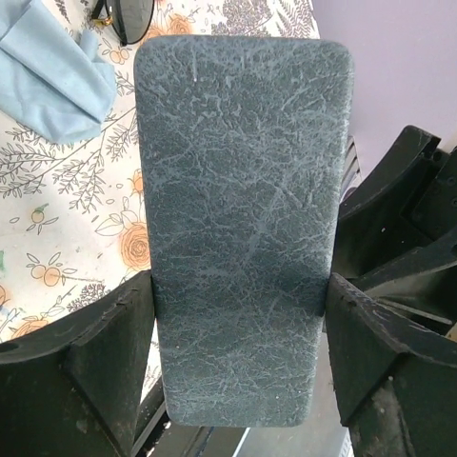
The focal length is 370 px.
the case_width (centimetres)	6.4
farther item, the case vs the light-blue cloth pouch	light-blue cloth pouch
